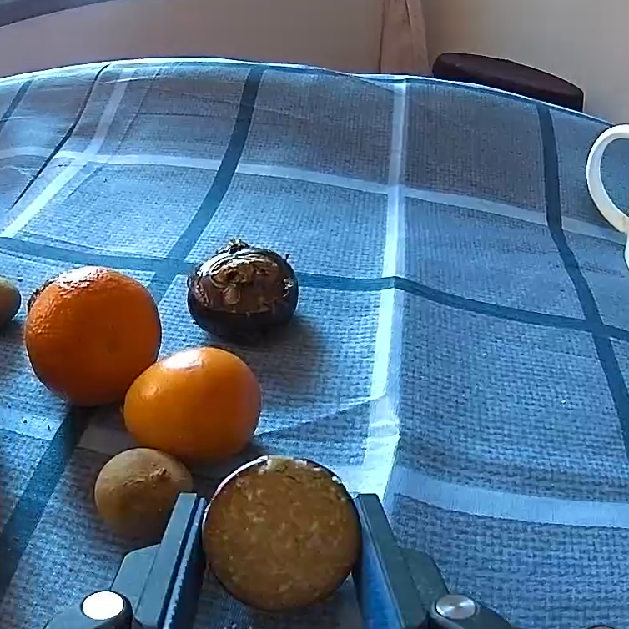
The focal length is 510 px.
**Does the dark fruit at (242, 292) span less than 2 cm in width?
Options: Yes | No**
No

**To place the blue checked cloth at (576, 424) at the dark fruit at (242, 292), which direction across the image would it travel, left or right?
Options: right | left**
left

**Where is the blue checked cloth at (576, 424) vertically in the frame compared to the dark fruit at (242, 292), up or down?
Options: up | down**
down

